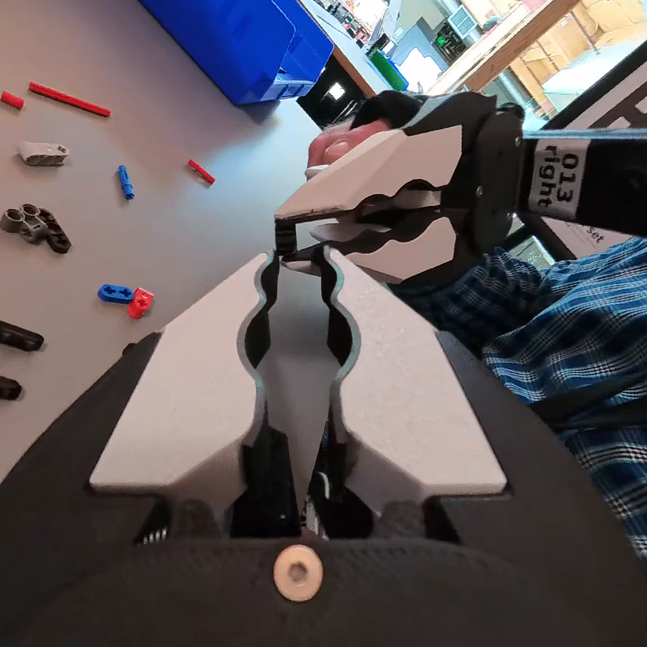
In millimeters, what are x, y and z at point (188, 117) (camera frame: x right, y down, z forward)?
(-122, -186, 338)

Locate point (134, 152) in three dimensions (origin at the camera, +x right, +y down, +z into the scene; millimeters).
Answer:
(-129, -117, 254)

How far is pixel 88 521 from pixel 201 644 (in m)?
0.025

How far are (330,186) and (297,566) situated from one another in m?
0.125

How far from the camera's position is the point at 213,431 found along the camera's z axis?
7.1 centimetres

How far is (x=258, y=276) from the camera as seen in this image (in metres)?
0.113

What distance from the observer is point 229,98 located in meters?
0.424

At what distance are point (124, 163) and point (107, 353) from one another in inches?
5.52

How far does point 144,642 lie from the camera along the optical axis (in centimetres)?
4.5

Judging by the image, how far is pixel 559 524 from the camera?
62mm

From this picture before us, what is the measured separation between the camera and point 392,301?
0.348 ft

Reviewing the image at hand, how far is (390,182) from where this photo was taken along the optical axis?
16.0 centimetres

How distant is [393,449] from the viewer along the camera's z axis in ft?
0.232

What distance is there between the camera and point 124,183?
0.739ft

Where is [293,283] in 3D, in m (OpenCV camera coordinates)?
(-0.026, -0.034, 0.317)
